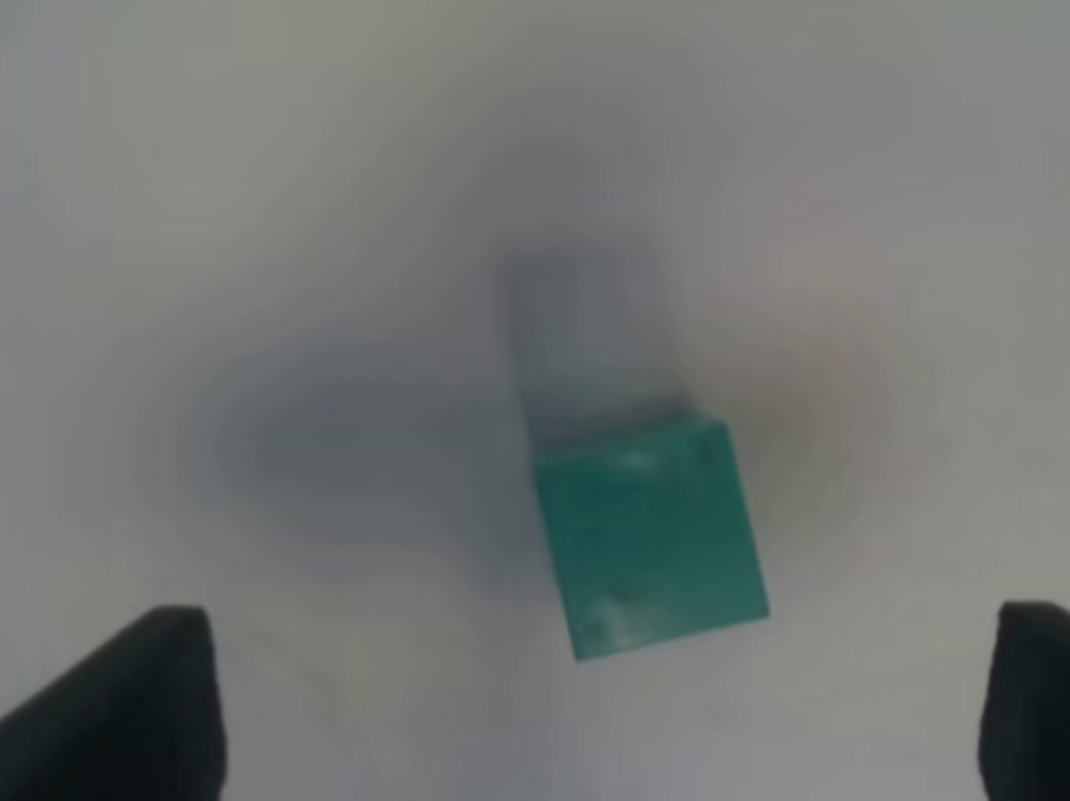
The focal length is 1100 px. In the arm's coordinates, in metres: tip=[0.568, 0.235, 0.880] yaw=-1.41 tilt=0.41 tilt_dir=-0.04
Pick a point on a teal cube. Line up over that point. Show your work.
Teal cube: pixel (648, 530)
Where the gripper would land: (561, 517)
Offset right in the picture ≈ 0.018 m
Offset up in the picture ≈ -0.003 m
Picture right, in the arm's axes = (cos(yaw), sin(yaw)) = (cos(-1.41), sin(-1.41)) = (0.160, -0.987)
Picture up, in the arm's axes = (-sin(yaw), cos(yaw)) = (0.987, 0.160)
Move = offset right × picture right + offset up × picture up = 0.018 × (0.160, -0.987) + (-0.003) × (0.987, 0.160) = (0.000, -0.018) m
Goal = tip + move = (0.568, 0.235) + (0.000, -0.018) = (0.568, 0.217) m
Distance to move = √(0.000² + (-0.018)²) = 0.018 m
Lined up before the move (within 0.02 m)? 0.018 < 0.02, so yes
